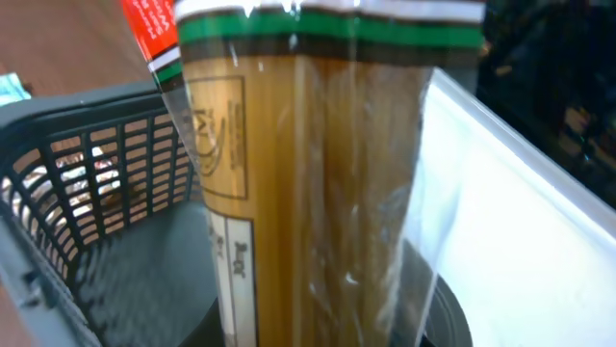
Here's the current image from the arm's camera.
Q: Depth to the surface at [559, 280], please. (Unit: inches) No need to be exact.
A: Approx. 15 in
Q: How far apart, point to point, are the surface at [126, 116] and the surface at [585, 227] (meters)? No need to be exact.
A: Approx. 0.53 m
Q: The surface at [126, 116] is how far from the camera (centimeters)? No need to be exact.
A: Approx. 33 cm
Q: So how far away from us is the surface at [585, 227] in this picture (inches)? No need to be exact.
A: Approx. 14 in
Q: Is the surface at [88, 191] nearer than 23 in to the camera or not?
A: Yes
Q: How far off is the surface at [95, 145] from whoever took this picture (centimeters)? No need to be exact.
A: Approx. 33 cm
